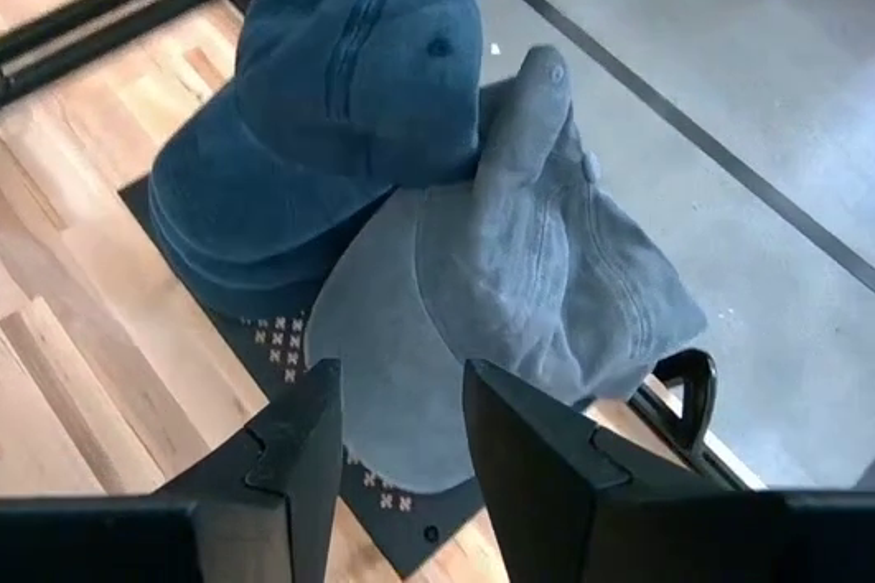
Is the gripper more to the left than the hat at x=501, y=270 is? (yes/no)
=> Yes.
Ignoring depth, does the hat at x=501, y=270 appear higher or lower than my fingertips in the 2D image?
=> Higher.
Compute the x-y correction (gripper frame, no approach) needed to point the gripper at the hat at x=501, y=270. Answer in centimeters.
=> Right 5.4 centimeters; down 2.3 centimeters.
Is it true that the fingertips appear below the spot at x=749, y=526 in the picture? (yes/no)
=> No.
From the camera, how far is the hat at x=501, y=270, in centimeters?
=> 24.4 centimeters.
